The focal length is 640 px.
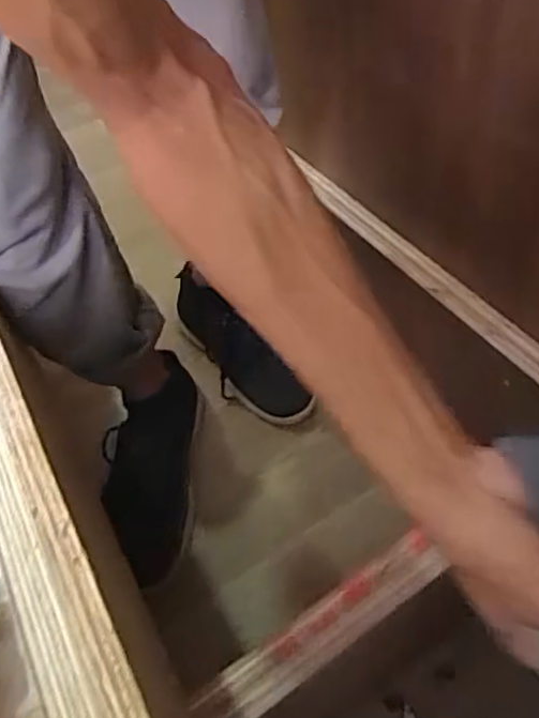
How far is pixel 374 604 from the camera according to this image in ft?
1.663

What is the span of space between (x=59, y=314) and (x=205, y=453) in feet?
1.131

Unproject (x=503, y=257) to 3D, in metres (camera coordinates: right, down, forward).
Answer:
(0.225, -0.102, 0.606)

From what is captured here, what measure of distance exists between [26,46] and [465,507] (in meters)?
0.290

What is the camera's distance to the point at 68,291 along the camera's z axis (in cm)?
52.6

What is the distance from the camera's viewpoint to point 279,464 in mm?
814

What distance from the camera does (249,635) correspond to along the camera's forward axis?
705 mm

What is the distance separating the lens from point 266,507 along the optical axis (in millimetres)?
783

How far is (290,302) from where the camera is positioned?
0.330m

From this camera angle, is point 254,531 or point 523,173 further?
point 254,531

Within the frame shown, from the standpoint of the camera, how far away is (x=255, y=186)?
0.321 metres

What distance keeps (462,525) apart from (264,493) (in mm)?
483

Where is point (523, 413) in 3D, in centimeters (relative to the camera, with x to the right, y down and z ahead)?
(24.3, 4.6, 62.8)

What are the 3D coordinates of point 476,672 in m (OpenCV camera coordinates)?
(0.215, 0.313, 0.729)

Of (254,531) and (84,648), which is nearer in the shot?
(84,648)

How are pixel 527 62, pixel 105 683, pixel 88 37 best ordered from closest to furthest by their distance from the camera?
pixel 88 37 → pixel 105 683 → pixel 527 62

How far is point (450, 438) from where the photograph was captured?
341mm

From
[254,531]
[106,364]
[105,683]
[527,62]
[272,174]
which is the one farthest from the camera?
[254,531]

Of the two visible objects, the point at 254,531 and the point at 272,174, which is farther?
the point at 254,531

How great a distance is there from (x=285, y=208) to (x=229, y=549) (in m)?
0.530

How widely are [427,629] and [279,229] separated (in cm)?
58.0

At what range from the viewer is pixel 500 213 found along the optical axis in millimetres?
573
